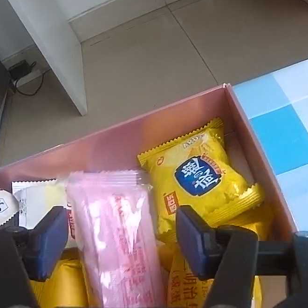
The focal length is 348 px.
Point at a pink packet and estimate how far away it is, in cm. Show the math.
Location: (119, 235)
Endpoints: (78, 246), (155, 234)
Size in the image = √((155 − 78)² + (246 − 234)²) = 78 px
Physical size ≈ 4.0 cm
Distance from the camera = focal length × physical size / size in the image = 348 × 4.0 / 78 = 17.8 cm
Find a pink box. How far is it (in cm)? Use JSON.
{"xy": [252, 148], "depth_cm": 18.6}
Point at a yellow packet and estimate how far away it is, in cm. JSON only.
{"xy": [198, 180], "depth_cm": 19.1}
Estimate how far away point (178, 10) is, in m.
1.084
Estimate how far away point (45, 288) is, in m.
0.175
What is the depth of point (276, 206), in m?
0.155
